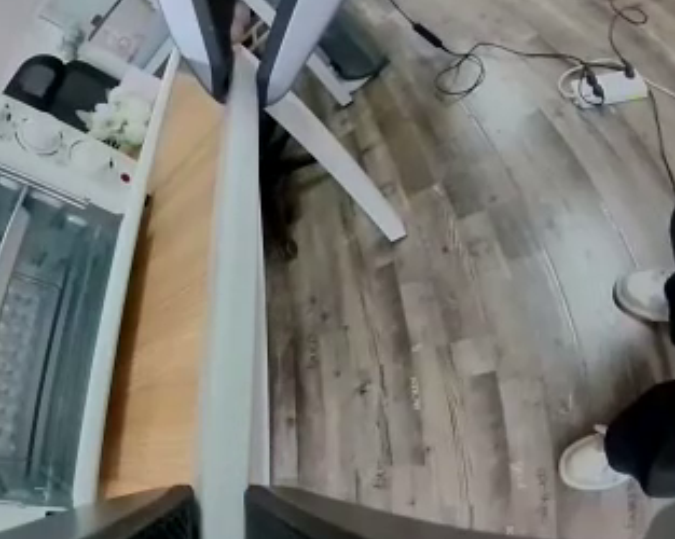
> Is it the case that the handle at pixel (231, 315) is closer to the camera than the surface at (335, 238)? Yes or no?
yes
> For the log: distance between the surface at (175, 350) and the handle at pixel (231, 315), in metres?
0.135 m
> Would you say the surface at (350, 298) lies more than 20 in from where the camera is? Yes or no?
yes
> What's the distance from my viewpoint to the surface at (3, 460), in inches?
9.0 in
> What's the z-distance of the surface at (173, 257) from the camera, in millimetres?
278 mm
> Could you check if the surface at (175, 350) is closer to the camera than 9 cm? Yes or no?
no
